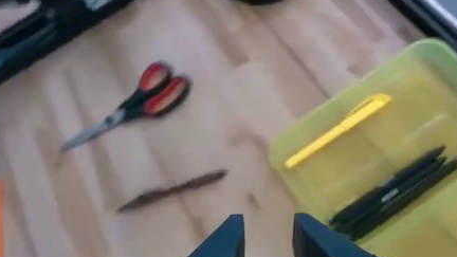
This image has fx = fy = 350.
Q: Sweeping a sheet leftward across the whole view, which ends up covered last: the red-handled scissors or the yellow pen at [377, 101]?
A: the red-handled scissors
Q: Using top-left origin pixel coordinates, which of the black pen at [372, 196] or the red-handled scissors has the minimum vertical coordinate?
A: the red-handled scissors
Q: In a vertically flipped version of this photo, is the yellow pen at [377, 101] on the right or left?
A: right
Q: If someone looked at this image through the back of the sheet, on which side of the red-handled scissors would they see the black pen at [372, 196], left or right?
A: left
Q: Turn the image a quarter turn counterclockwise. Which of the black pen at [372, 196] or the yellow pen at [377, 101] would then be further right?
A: the black pen
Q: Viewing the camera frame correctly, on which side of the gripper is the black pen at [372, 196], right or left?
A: right
